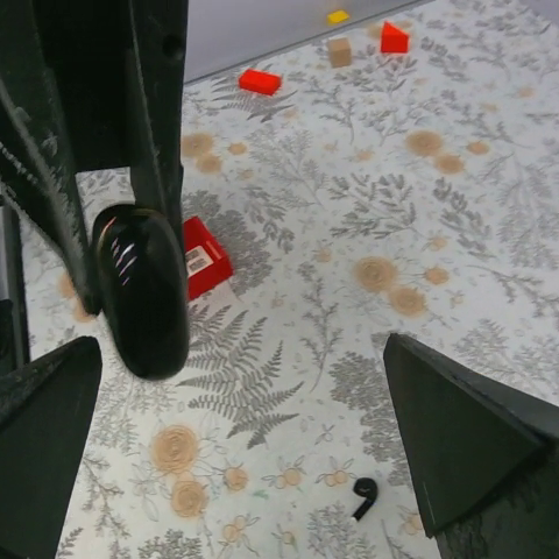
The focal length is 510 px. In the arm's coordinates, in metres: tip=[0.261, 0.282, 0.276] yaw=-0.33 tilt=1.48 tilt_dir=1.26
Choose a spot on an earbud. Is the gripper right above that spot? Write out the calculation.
Earbud: at (365, 488)
Where the gripper would land: (307, 517)
Error right in the picture ≈ 0.043 m
Error up in the picture ≈ 0.018 m
Picture right, in the arm's axes = (cos(yaw), sin(yaw)) = (cos(-0.33), sin(-0.33)) = (0.946, -0.324)
Picture up, in the arm's axes = (-sin(yaw), cos(yaw)) = (0.324, 0.946)
Move = error right × picture right + error up × picture up = 0.043 × (0.946, -0.324) + 0.018 × (0.324, 0.946) = (0.047, 0.003) m
Target = tip + move = (0.261, 0.282) + (0.047, 0.003) = (0.308, 0.285) m
Length of the move = √(0.047² + 0.003²) = 0.047 m
Lined up (within 0.02 m)? 0.047 ≥ 0.02, so no
